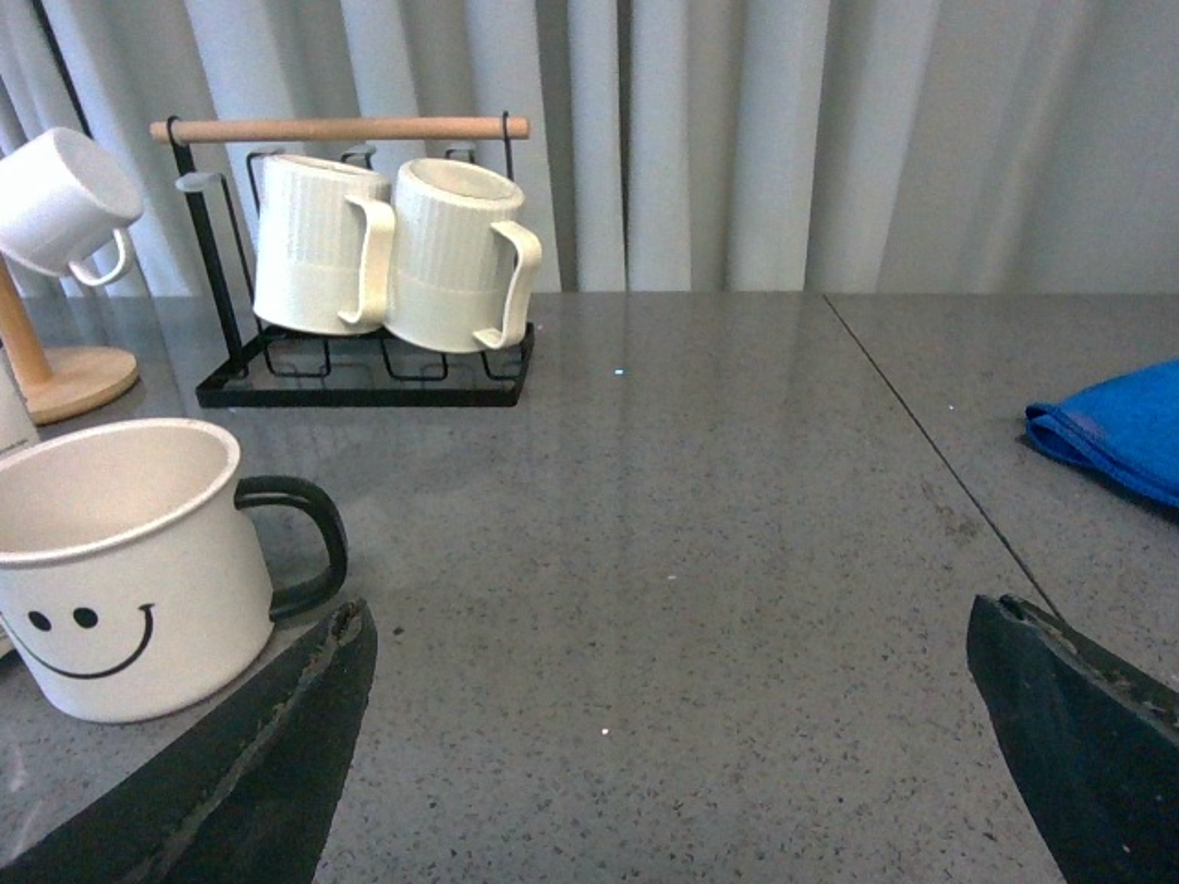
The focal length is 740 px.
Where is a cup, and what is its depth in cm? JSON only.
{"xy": [111, 571], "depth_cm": 23.6}
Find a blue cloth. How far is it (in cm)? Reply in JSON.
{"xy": [1126, 433], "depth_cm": 42.4}
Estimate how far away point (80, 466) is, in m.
0.293
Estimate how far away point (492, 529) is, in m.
0.384
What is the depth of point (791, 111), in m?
0.632
